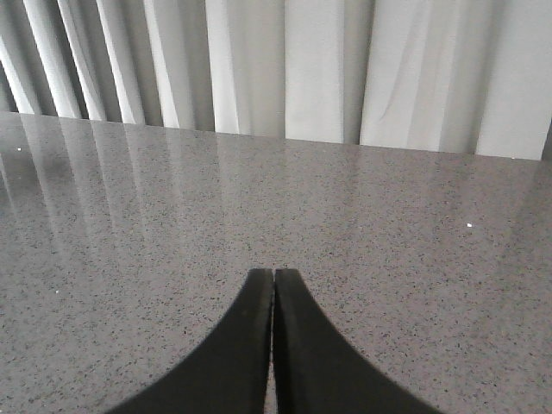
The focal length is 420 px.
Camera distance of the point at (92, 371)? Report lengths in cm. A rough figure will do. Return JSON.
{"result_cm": 36}
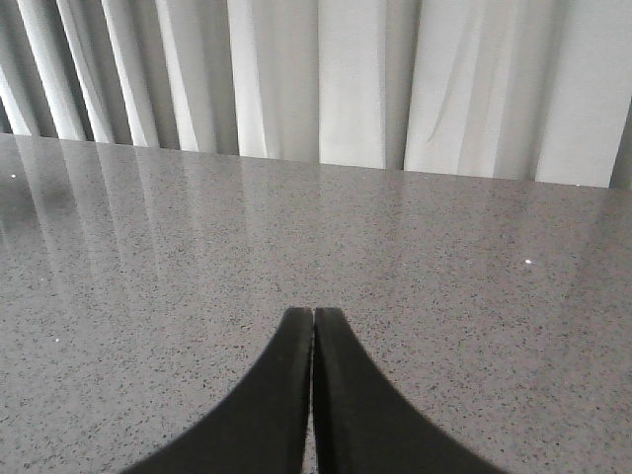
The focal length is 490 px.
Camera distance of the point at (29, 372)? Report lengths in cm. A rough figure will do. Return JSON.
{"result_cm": 40}
